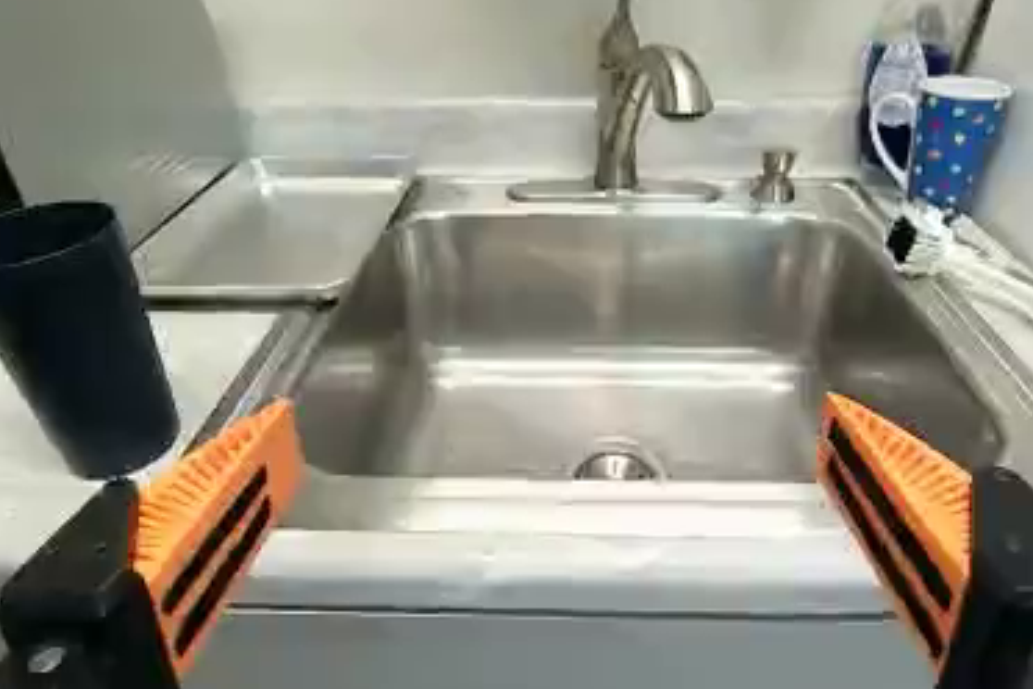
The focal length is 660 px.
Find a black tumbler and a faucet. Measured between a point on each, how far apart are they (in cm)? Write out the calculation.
Black tumbler: at (43, 273), depth ~ 35.8 cm
Faucet: at (659, 73), depth ~ 57.3 cm
Difference across the image ~ 40.8 cm
Depth difference = 57.3 - 35.8 = 21.5 cm
Straight-line distance = sqrt(difference across the image**2 + depth difference**2) = sqrt(40.8**2 + 21.5**2) = 46.1 cm
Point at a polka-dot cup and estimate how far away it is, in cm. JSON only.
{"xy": [956, 112], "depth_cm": 68.6}
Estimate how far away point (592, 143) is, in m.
0.871
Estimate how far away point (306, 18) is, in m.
0.824
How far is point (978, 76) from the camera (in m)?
0.787
